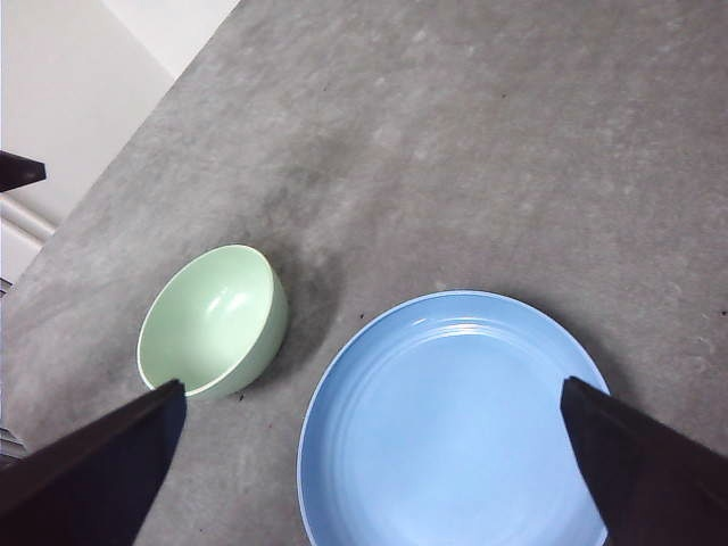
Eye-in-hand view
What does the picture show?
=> A blue plate and a pale green bowl or cup sit on a grey surface, with dark gripper fingers at the bottom edges.
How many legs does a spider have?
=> A spider has eight legs.
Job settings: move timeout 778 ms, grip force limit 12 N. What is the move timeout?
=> The move timeout is 778 ms.
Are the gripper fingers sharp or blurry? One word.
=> Blurry
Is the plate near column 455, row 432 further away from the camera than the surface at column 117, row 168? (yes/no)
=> No
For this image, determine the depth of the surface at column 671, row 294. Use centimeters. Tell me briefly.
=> The z-distance from the camera to the surface at column 671, row 294 is 31.7 cm.
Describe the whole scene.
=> A light blue plate and a pale green bowl-like container rest on a mottled grey surface. Two dark, blurry gripper fingers reach in from the lower corners. A white area is visible beyond the surface at the upper left.
